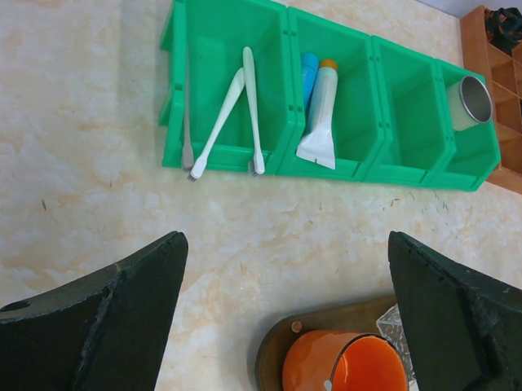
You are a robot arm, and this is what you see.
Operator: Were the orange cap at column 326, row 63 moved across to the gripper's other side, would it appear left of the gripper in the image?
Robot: yes
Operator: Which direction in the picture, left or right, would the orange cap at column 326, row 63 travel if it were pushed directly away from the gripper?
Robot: right
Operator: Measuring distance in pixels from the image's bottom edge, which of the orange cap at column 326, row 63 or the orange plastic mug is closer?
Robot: the orange plastic mug
